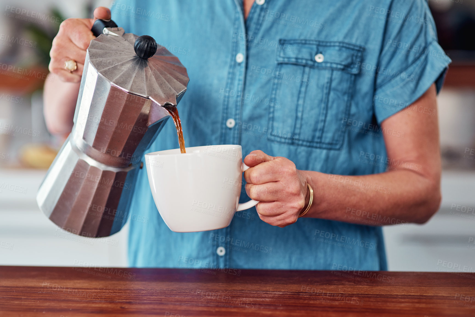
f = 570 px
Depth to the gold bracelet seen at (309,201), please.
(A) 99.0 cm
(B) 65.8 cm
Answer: B
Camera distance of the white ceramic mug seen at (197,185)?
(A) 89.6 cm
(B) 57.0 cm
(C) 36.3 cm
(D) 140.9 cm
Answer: B
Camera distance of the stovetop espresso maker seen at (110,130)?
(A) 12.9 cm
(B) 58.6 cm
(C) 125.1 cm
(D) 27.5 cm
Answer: B
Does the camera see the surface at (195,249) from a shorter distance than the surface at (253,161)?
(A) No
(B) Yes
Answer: A
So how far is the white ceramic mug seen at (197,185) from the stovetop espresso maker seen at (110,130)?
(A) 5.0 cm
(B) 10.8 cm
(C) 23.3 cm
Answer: B
